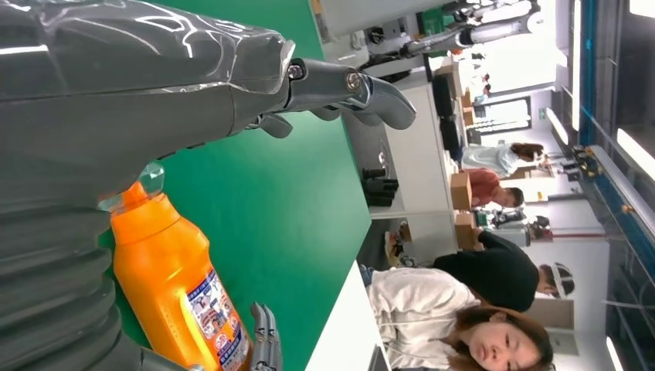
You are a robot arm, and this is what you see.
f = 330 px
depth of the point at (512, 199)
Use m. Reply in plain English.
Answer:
The estimated depth of the point at (512, 199) from the camera is 2.42 m.
